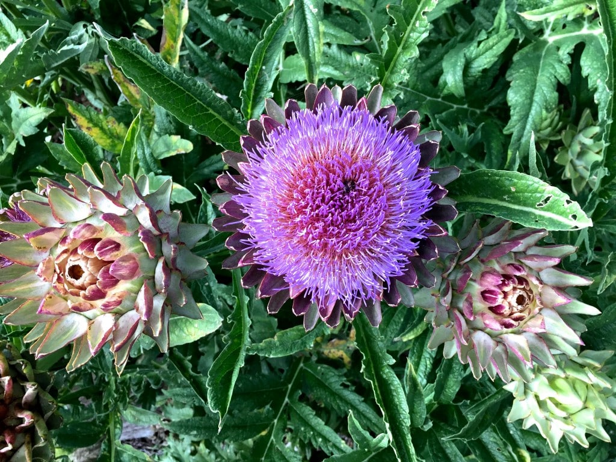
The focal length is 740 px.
Prompt: What is the Euclidean distance between the flower disc florets at (x=334, y=204) and the green leaf at (x=229, y=355)?
Response: 12.0 cm or so.

Prompt: Give me the range from the camera to the pale green artichoke at (x=504, y=301).
Response: The depth is 46.0 cm.

Prompt: Depth reading at the flower disc florets at (x=334, y=204)?
Response: 47.0 cm.

Prompt: What's the distance to the spot at (x=588, y=140) from the camera position?
Response: The camera is 57.9 cm from the spot at (x=588, y=140).

Prompt: Work out how far the spot at (x=414, y=263) is from the camera's viewpoint.
Response: It's 46.6 cm away.

Prompt: What is the true 3D distance from the pale green artichoke at (x=504, y=301) to the spot at (x=588, y=140)?
Response: 19.2 cm

